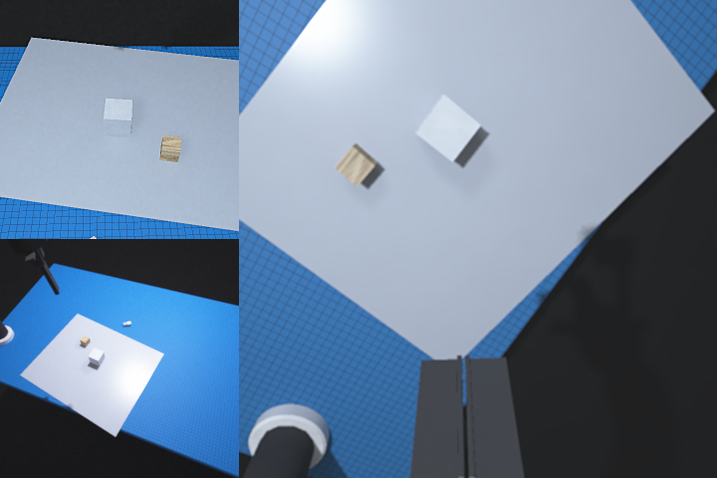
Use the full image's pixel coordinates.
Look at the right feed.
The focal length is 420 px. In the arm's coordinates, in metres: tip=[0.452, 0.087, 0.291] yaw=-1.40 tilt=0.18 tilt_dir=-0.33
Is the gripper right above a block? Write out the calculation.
Block: pixel (447, 128)
Spot straight below the gripper: (431, 181)
Gap right in the picture ≈ 0.015 m
Gap up in the picture ≈ 0.054 m
Picture right, in the arm's axes = (cos(yaw), sin(yaw)) = (cos(-1.40), sin(-1.40)) = (0.170, -0.985)
Picture up, in the arm's axes = (-sin(yaw), cos(yaw)) = (0.985, 0.170)
Move = gap right × picture right + gap up × picture up = 0.015 × (0.170, -0.985) + 0.054 × (0.985, 0.170) = (0.056, -0.006) m
New position = tip + move = (0.452, 0.087) + (0.056, -0.006) = (0.508, 0.081) m
Distance to move = √(0.056² + (-0.006)²) = 0.056 m
Lined up (within 0.02 m)? 0.056 ≥ 0.02, so no
